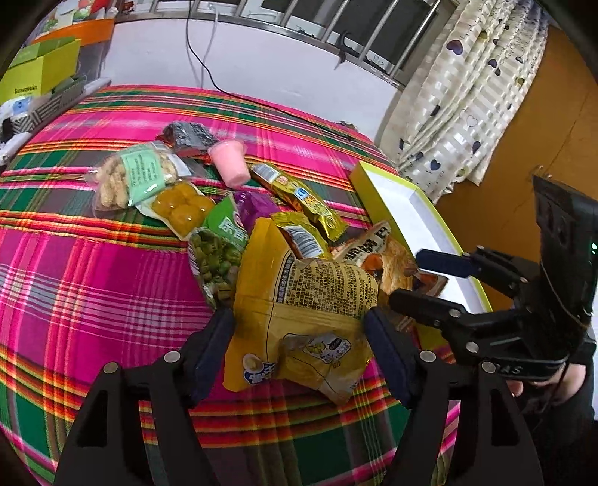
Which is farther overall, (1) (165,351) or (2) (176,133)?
(2) (176,133)

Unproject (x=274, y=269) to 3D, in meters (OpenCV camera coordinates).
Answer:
(-0.011, 0.009, 0.109)

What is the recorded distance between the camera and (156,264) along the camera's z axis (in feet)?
0.473

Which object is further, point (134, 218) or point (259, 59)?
point (259, 59)

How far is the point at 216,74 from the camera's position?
51.5 centimetres

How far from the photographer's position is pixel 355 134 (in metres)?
0.580

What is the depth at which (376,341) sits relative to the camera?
0.313 ft

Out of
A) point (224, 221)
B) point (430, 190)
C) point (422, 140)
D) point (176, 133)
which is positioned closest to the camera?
point (224, 221)

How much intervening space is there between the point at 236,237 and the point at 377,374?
149 millimetres

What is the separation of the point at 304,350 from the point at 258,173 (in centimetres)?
18.9

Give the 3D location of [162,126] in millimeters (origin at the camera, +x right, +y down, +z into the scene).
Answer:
(-196, -181, 257)

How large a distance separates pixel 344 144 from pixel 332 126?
0.111m

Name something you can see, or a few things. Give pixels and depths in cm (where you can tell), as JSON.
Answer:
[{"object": "plaid tablecloth", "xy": [93, 269]}, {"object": "yellow chip bag", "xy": [299, 310], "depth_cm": 10.7}]

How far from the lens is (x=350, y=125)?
683 mm

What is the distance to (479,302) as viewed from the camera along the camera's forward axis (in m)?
0.249

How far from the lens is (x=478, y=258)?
15.2cm

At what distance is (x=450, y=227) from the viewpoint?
2.994 feet

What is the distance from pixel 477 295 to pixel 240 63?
2.644 feet
